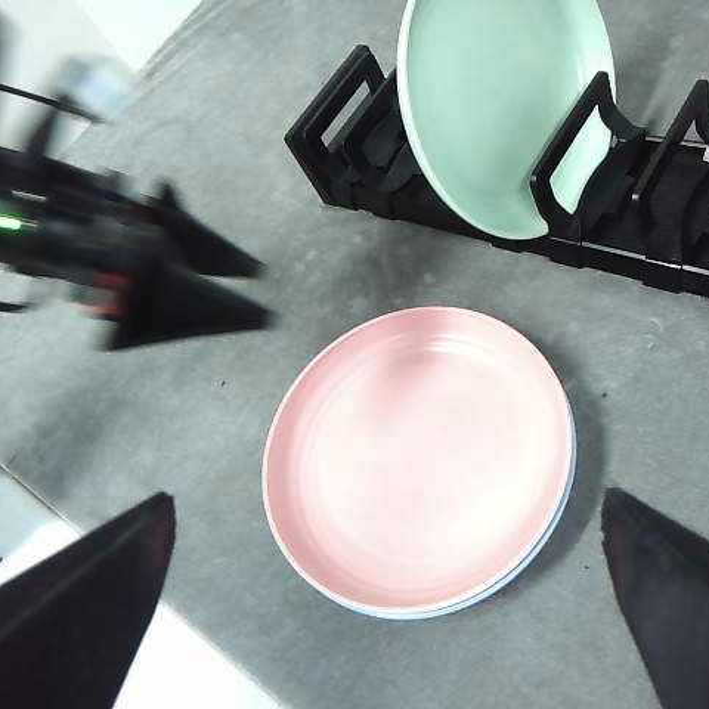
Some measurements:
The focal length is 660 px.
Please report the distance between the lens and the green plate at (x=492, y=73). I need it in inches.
Roughly 17.9 inches.
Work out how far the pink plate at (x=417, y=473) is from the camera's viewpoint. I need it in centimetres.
Close to 42.9 centimetres.
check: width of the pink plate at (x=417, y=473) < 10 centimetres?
No.
